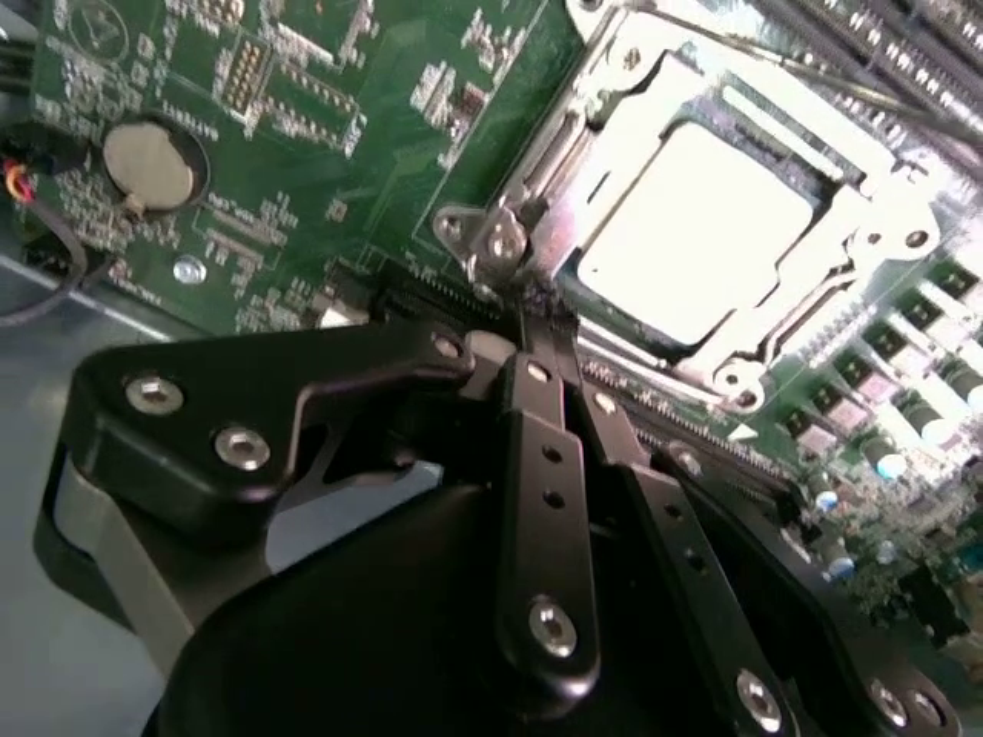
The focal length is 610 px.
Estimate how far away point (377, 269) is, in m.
0.151
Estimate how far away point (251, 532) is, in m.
0.071
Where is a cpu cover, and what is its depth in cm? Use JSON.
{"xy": [638, 69], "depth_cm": 12.0}
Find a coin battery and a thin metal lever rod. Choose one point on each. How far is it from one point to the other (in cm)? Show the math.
Coin battery: at (151, 168), depth ≈ 13.6 cm
Thin metal lever rod: at (556, 146), depth ≈ 12.9 cm
Offset in the image plane ≈ 9.1 cm
Depth offset = 13.6 - 12.9 = 0.7 cm
Distance = √(offset in the image plane² + depth offset²) = √(9.1² + 0.7²) = 9.1 cm
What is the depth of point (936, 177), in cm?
13.3
